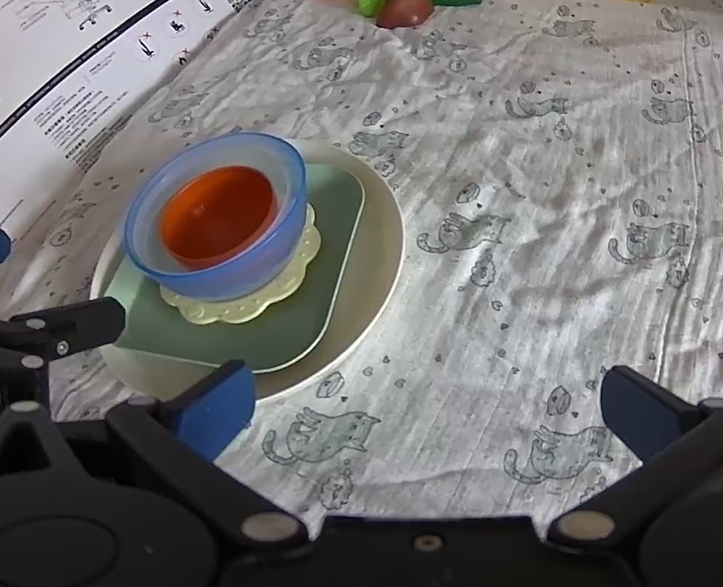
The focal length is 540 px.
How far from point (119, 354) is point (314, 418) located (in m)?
0.113

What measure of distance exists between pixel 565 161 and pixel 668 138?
84 millimetres

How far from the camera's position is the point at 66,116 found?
43.8 cm

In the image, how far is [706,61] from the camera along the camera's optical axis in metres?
0.353

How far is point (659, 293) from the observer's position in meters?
0.253

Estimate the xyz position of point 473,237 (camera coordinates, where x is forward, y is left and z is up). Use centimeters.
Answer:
(29.2, -6.2, 3.1)

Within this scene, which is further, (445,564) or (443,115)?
(443,115)

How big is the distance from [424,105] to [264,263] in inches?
7.25

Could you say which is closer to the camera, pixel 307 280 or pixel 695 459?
pixel 695 459

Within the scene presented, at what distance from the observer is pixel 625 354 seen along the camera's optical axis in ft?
0.788

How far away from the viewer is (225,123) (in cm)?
40.0

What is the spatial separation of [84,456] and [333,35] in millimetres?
454

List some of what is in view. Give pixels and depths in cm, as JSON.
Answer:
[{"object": "orange bowl", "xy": [217, 217], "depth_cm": 28.9}, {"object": "green square plate", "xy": [340, 233], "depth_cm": 29.1}, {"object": "pale yellow scalloped dish", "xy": [233, 307], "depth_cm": 27.4}, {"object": "round cream plate", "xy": [376, 268], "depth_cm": 26.8}]

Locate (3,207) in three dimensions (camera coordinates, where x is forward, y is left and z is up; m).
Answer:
(0.406, 0.329, 0.067)

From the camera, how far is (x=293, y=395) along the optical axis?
25.7 centimetres

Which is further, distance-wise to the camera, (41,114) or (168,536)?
(41,114)

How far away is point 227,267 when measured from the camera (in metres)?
0.245

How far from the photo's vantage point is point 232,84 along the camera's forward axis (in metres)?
0.430
